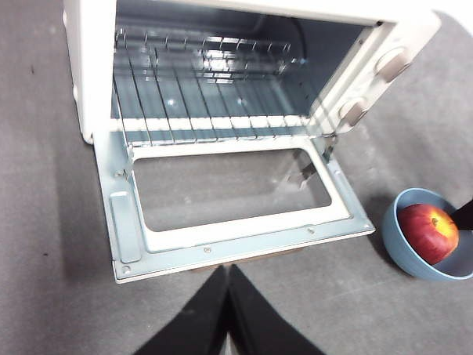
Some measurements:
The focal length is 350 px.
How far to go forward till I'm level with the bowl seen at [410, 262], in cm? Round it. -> 25
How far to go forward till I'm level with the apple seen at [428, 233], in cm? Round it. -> 26
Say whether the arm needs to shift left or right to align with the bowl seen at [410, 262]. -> right
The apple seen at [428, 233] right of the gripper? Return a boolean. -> True
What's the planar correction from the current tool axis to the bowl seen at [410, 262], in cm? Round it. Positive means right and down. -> 21, 16
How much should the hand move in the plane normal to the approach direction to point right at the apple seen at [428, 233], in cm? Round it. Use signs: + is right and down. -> 23, 12
